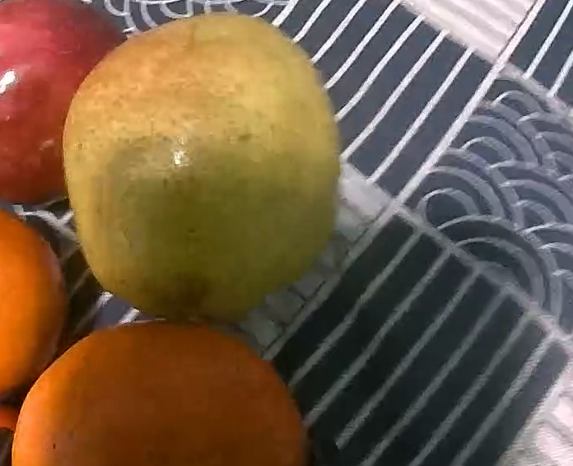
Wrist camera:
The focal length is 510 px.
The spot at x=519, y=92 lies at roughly 162 millimetres from the camera.
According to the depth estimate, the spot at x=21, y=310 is 108 millimetres from the camera.
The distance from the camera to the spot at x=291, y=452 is 95 millimetres.
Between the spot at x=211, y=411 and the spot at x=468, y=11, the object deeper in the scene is the spot at x=468, y=11.
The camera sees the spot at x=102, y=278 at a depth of 110 millimetres.
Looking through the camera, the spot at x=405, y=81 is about 166 millimetres away.
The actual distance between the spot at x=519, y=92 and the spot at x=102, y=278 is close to 149 millimetres.
